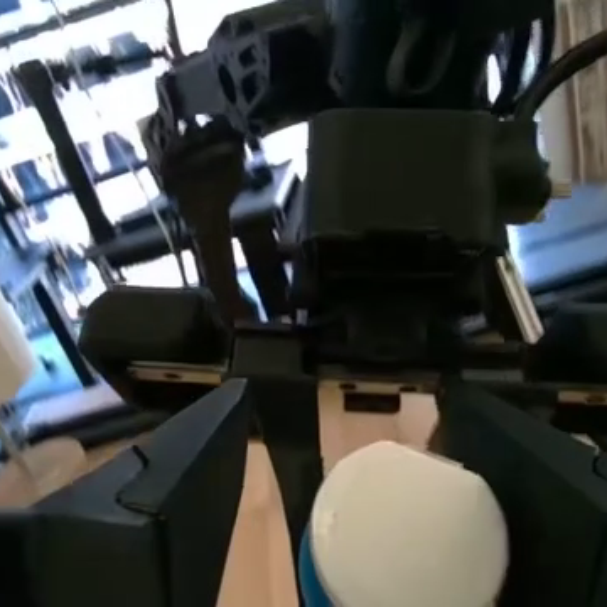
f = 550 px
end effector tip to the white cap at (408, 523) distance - 3 centimeters
